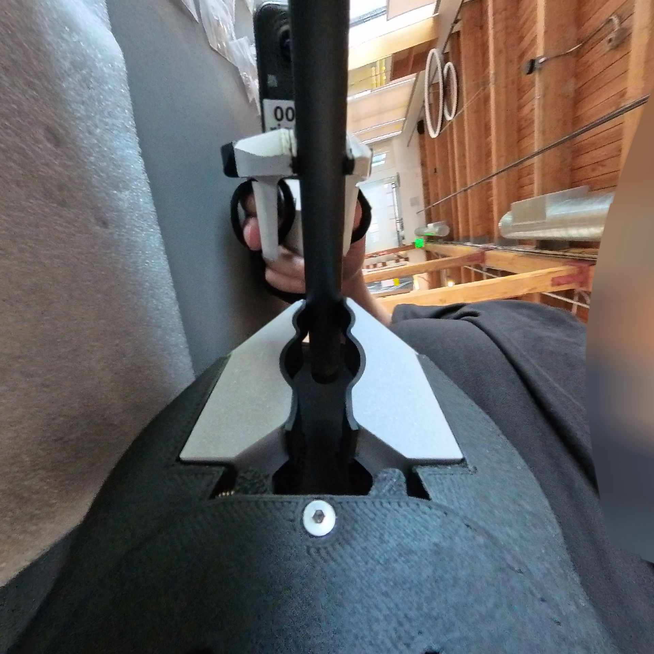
Question: Distance of the spot at (92, 256) relative to the black tool handle seen at (320, 177)?
(A) 3 centimetres
(B) 8 centimetres
(C) 5 centimetres
Answer: B

Question: Can you tell how far the spot at (340, 267) is from the camera?
(A) 23 centimetres
(B) 12 centimetres
Answer: B

Question: How far away from the viewer does the spot at (330, 67) sit?
(A) 11 centimetres
(B) 8 centimetres
Answer: B

Question: How far back from the lens is the black tool handle seen at (320, 177)?
(A) 5 centimetres
(B) 9 centimetres
Answer: B

Question: If I'm looking through this camera, how far away is the spot at (188, 188)?
(A) 28 centimetres
(B) 9 centimetres
(C) 5 centimetres
(D) 15 centimetres
Answer: D

